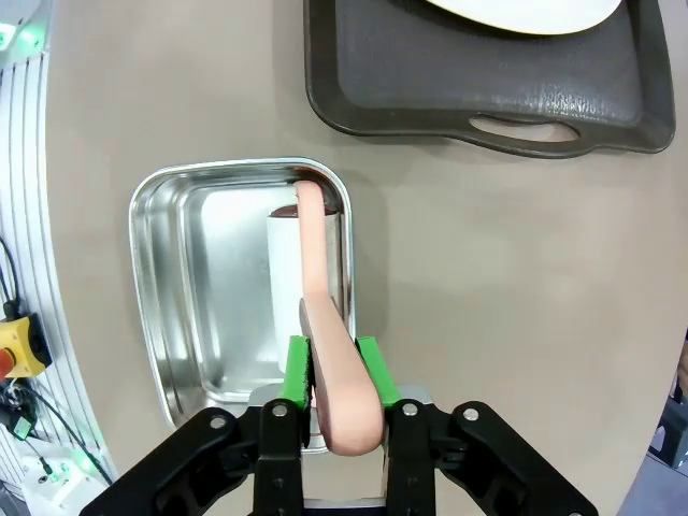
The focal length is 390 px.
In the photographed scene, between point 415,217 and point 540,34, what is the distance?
0.171m

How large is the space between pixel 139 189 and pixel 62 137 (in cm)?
13.1

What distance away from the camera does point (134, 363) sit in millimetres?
282

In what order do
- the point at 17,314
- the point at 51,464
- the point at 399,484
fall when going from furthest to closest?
the point at 51,464, the point at 17,314, the point at 399,484

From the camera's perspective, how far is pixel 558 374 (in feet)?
0.951

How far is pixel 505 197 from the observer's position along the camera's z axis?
0.257 meters

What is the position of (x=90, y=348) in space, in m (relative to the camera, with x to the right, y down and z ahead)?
(-0.218, 0.072, 0.279)

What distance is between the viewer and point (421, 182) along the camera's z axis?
254mm

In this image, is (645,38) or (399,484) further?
(645,38)

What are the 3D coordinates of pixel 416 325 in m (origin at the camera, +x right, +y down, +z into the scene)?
(0.052, 0.044, 0.277)

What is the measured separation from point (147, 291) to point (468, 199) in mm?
217

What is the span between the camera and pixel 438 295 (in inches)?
10.72

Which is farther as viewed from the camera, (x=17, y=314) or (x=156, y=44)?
(x=17, y=314)

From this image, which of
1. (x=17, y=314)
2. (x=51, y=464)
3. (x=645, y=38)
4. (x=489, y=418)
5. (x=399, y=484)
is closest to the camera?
(x=399, y=484)

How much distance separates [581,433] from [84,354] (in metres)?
0.467

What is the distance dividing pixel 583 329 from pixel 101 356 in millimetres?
407

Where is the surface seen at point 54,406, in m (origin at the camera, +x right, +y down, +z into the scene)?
(-0.457, 0.223, 0.461)

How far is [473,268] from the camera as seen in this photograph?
10.56 inches

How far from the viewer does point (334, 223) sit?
0.209 meters

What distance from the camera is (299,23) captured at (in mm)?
229

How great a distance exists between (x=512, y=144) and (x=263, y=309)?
0.199m

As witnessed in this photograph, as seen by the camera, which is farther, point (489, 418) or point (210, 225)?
point (210, 225)

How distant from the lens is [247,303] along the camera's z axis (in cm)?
27.0
